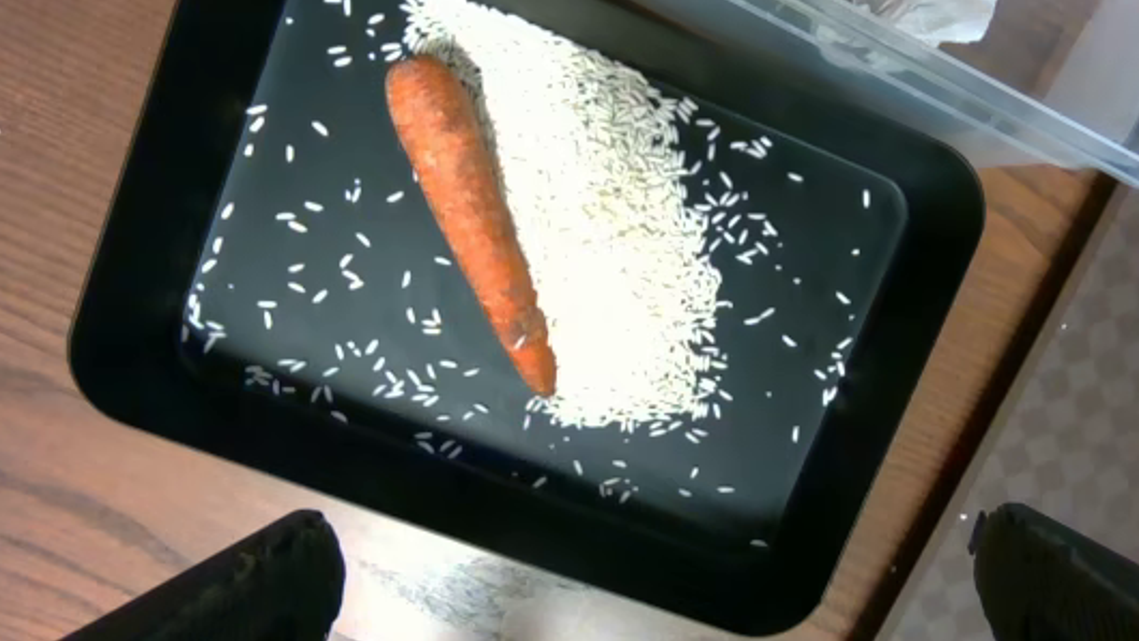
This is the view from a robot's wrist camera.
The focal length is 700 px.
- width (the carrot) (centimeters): 2.4
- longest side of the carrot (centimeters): 12.7
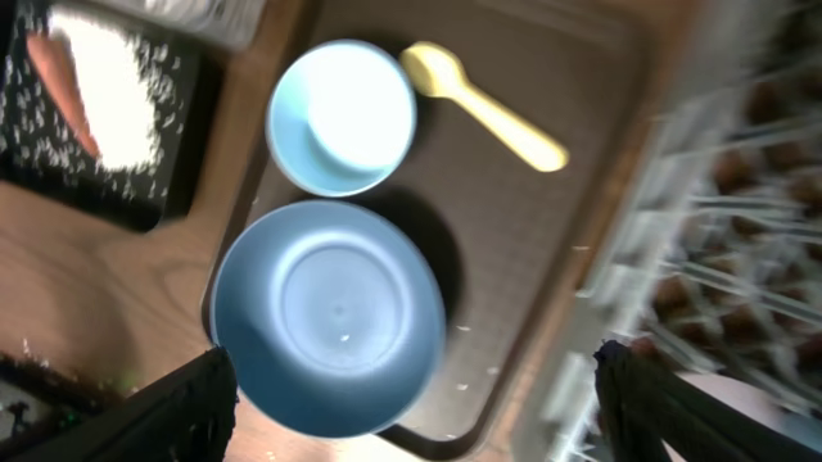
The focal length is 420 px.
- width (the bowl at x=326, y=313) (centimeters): 20.2
